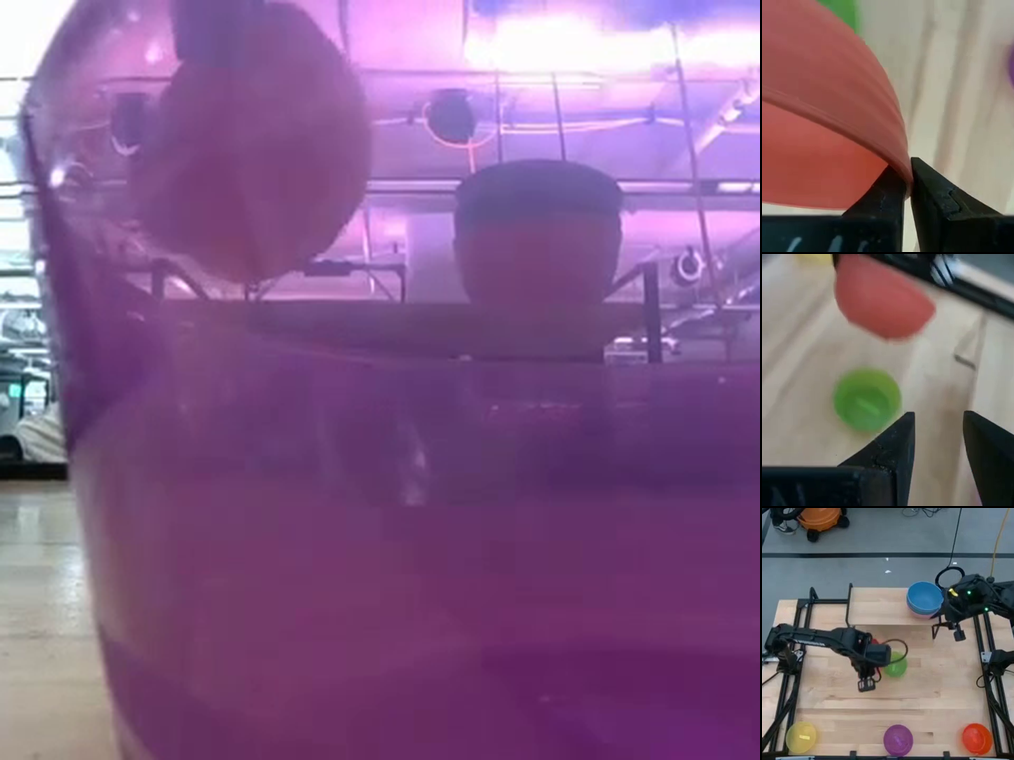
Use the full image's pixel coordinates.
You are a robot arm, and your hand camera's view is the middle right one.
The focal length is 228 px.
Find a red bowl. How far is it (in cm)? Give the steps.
Pixel: (881, 299)
Edges: (836, 276), (926, 323)
Span in the image = √((926 - 836)² + (323 - 276)²) = 102 px
Actual span ≈ 12.7 cm
Distance from the camera = focal length · actual span / span in the image = 228 · 12.7 / 102 = 28.4 cm
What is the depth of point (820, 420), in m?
0.401
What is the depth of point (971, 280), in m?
0.710
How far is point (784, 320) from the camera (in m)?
0.480
